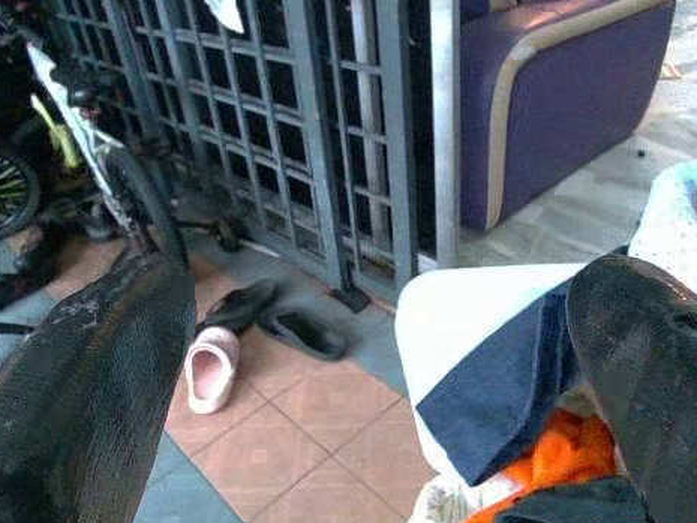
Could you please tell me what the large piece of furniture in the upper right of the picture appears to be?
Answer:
It appears to be a purple sofa with beige trim.
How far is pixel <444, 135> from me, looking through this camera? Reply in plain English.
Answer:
Pixel <444, 135> sits about 1101 mm away.
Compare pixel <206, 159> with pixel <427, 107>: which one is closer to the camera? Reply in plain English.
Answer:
The closer one is pixel <427, 107>.
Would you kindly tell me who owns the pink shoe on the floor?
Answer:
I'm sorry, but I can't tell from the photo who owns the pink shoe.
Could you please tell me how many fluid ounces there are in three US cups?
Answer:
There are 24 US fluid ounces in three US cups.
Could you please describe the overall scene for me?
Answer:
The photo shows a tiled entrance area beside a grey metal grille gate, with footwear on the floor and a bicycle on the left. A purple piece of furniture stands beyond the gate, and a white container with cloth in it sits at the lower right. Two dark gripper fingers are visible at the sides of the view.
